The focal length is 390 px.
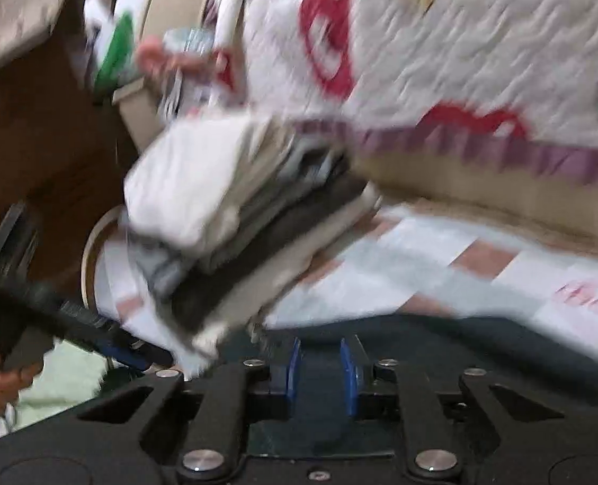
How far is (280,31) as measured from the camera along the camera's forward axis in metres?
0.762

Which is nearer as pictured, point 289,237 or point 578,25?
point 578,25

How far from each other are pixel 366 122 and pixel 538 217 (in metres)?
0.302

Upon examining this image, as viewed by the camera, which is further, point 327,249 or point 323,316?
point 327,249

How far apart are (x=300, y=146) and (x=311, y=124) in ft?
0.944

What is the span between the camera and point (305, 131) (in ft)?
2.740

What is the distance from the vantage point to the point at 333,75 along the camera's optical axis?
2.262 feet

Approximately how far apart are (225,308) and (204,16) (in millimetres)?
959

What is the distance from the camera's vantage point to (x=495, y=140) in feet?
1.535

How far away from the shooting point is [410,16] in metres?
0.478

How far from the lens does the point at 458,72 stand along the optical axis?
464 millimetres

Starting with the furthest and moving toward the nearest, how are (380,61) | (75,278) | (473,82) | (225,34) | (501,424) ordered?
1. (225,34)
2. (75,278)
3. (380,61)
4. (473,82)
5. (501,424)

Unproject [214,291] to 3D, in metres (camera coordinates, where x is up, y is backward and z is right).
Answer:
(-0.061, -0.494, -0.108)

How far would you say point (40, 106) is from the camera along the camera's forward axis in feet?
2.190

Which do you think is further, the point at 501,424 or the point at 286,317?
the point at 286,317

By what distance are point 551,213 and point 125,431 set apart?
54.5 centimetres

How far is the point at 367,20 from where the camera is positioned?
53.9 centimetres

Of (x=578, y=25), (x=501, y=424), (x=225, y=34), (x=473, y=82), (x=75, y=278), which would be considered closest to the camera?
(x=501, y=424)

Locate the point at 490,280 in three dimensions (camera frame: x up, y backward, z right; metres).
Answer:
(-0.044, -0.430, 0.227)

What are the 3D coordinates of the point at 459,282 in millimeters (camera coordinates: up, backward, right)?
(-47, -449, 193)

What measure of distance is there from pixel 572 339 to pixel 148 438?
0.390 m

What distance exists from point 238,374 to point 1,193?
0.838 meters

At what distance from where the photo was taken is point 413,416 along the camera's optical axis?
0.226 ft
